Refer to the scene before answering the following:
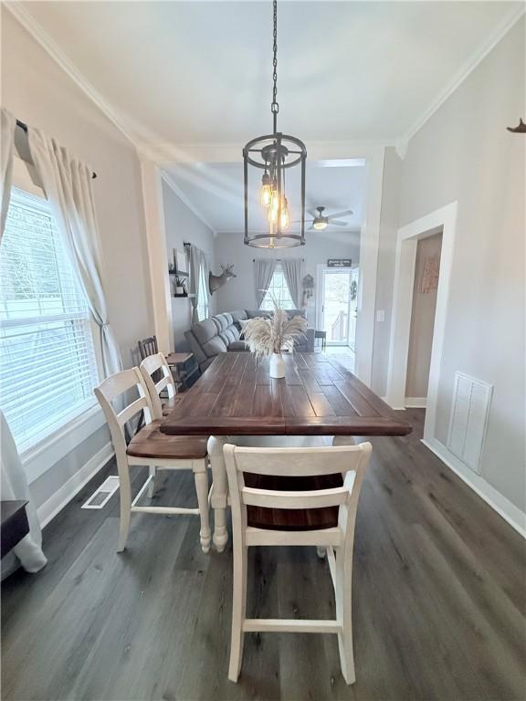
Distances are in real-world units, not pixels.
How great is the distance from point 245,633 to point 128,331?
2.44 metres

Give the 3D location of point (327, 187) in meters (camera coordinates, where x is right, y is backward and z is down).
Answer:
(0.97, -4.11, -2.46)

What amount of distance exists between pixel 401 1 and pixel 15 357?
9.57ft

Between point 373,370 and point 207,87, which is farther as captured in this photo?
point 373,370

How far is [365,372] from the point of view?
10.6ft

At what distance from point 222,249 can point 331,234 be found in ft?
9.18

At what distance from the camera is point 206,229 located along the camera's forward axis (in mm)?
6199

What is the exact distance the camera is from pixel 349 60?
186 cm

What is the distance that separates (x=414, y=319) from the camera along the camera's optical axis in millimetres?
3131

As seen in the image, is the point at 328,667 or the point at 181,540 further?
the point at 181,540

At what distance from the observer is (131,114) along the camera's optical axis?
2.42m

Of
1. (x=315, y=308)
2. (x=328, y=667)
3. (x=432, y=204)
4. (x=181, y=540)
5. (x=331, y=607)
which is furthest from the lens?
(x=315, y=308)

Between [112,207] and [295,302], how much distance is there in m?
5.24

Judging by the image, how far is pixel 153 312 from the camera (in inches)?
129

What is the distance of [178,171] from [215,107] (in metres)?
1.34

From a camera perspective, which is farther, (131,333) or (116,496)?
(131,333)

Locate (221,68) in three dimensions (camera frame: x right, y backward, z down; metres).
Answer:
(-0.29, -1.91, -1.98)

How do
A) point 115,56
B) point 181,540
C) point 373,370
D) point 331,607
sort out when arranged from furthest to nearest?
1. point 373,370
2. point 115,56
3. point 181,540
4. point 331,607

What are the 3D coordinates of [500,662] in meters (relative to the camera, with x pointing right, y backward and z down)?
(0.90, -1.03, 1.18)

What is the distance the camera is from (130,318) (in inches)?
107

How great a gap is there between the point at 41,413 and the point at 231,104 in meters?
2.77

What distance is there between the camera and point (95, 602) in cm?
124

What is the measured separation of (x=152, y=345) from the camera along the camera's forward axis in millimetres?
3080
